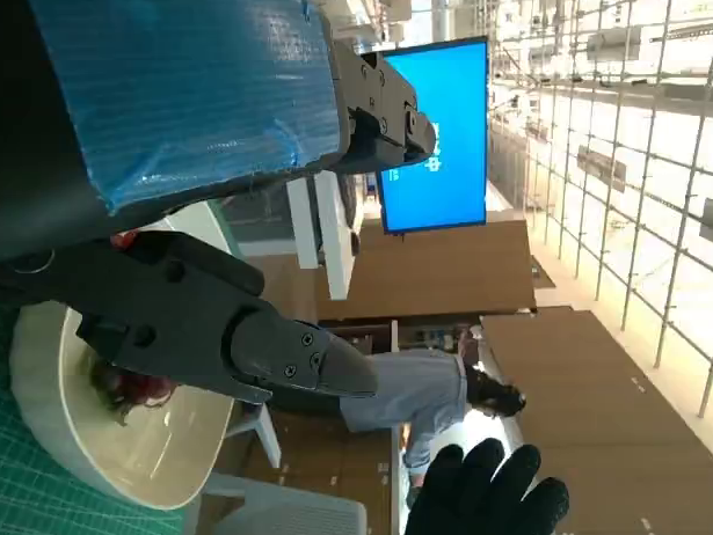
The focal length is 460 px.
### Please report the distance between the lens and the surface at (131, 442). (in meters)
Close to 0.35m.

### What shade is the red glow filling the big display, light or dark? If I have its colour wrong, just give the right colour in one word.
Blue

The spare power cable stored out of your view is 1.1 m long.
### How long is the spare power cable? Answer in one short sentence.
The spare power cable is 1.1 m long.

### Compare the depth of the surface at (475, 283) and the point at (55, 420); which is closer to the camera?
Pretty sure it's the point at (55, 420).

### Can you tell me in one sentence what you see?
My black gripper is beside a pale bowl holding a dark red item on a green mat, with a lit blue screen, a person bending over, a black-gloved hand and a metal grid also in view.

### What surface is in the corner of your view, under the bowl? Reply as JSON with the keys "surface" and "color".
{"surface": "mat with grid lines", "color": "green"}

